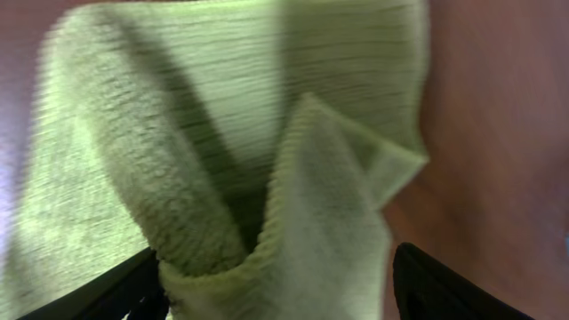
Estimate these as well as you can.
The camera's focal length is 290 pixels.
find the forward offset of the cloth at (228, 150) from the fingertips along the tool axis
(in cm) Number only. 4.4
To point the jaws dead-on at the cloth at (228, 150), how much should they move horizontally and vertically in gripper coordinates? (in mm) left 24 / up 22
